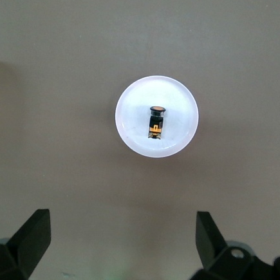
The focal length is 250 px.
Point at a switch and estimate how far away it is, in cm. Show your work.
Location: (156, 121)
Opposite edges: (155, 138), (157, 106)
Size in pixels = sqrt((157 - 155)^2 + (138 - 106)^2) = 32 px
True size ≈ 7.1 cm
Depth = focal length * true size / size in pixels = 250 * 7.1 / 32 = 55.5 cm
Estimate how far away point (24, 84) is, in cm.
57.9
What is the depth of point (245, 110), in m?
0.549
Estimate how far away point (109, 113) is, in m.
0.578
